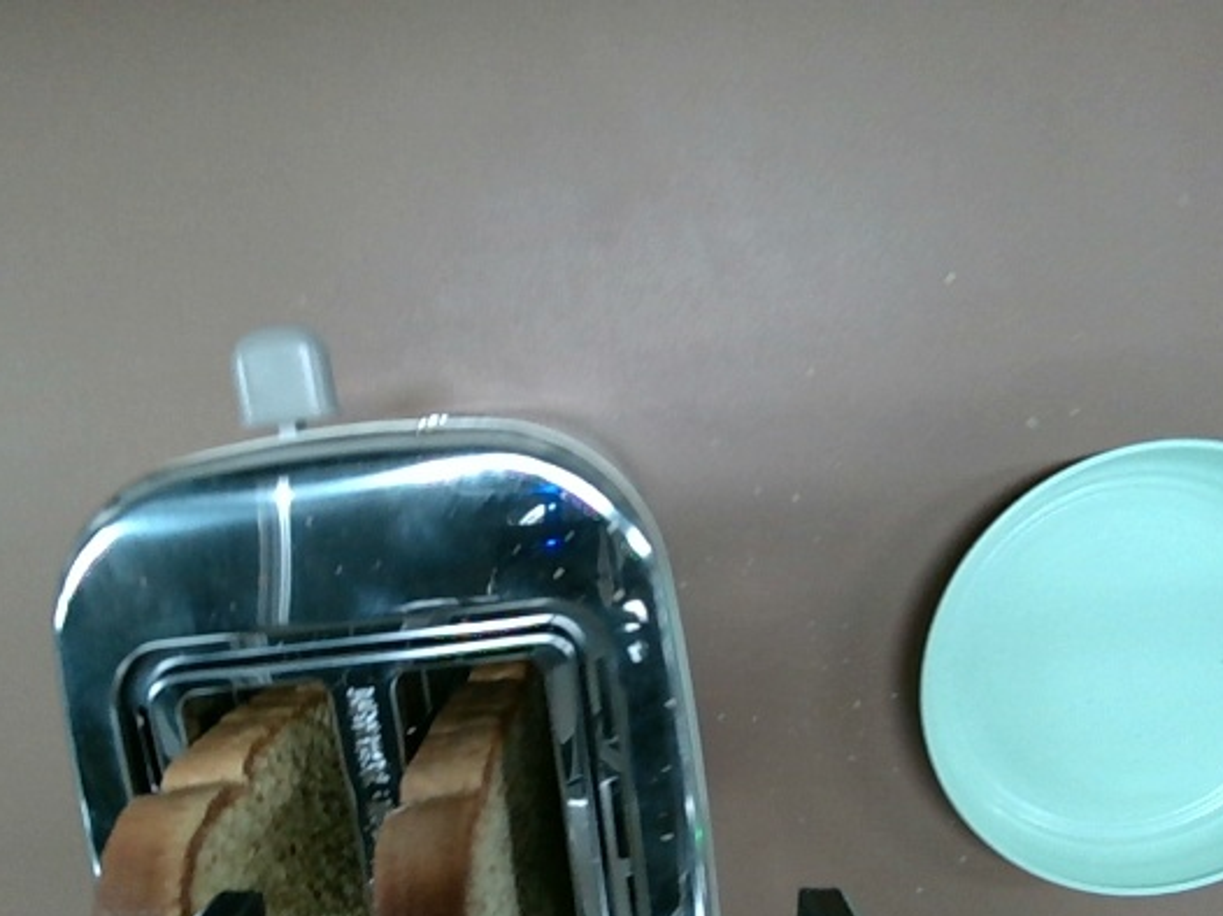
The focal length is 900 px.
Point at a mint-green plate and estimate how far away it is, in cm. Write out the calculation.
Location: (1124, 687)
Endpoints: (1124, 449), (1124, 893)
Span in pixels = 893 - 449 = 444 px
True span ≈ 19.6 cm
Distance from the camera = focal length × true span / span in pixels = 900 × 19.6 / 444 = 39.7 cm
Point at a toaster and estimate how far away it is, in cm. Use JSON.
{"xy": [368, 559], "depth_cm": 20.3}
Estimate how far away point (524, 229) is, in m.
0.367
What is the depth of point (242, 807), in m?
0.201
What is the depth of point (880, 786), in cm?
40.8
